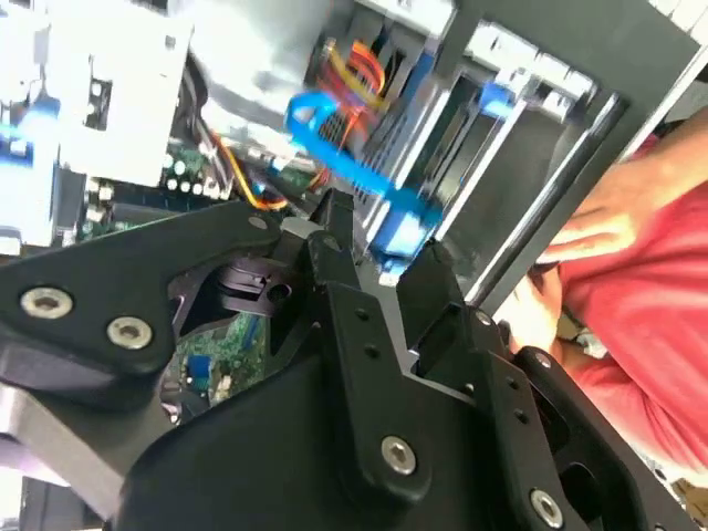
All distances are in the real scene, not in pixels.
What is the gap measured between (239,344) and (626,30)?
1.347 ft

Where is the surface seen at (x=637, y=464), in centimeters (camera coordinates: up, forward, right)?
(-4.1, 9.0, 5.9)

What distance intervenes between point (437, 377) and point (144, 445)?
7.1cm

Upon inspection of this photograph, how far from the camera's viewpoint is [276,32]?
303mm

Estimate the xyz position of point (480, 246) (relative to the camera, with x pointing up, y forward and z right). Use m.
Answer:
(0.011, 0.287, 0.084)

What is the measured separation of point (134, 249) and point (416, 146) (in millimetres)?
169

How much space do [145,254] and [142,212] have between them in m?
0.266

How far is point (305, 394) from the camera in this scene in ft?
0.243

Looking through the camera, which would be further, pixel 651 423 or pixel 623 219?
pixel 651 423

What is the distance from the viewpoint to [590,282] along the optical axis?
0.765m

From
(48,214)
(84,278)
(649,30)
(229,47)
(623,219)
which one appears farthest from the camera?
(623,219)

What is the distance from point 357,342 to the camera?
0.080 m

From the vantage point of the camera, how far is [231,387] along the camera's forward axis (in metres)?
0.465

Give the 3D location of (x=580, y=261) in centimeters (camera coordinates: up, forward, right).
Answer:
(0.3, 76.4, 40.0)

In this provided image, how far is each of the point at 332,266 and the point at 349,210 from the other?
0.126ft

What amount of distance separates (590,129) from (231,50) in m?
0.232

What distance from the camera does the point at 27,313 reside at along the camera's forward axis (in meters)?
0.060

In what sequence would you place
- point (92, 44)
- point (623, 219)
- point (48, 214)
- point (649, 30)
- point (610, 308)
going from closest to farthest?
point (92, 44), point (48, 214), point (649, 30), point (623, 219), point (610, 308)

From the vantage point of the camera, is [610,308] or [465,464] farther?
[610,308]

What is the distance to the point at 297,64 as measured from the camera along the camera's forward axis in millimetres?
320

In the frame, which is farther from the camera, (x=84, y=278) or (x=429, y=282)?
(x=429, y=282)

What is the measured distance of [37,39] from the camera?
0.430 ft

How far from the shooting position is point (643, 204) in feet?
1.562
